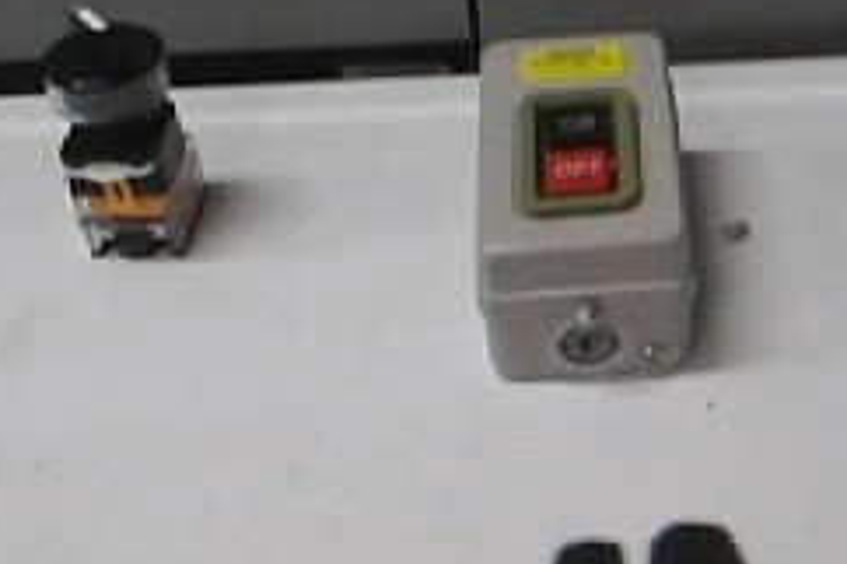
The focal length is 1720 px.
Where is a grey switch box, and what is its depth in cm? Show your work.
Location: (586, 215)
Edges: (481, 206), (684, 206)
Size in pixels = 684 − 481 = 203 px
Real size ≈ 5.5 cm
Depth = focal length × real size ÷ size in pixels = 1720 × 5.5 ÷ 203 = 46.6 cm
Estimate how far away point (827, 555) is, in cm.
42.8
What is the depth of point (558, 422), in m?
0.47
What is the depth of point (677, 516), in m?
0.44
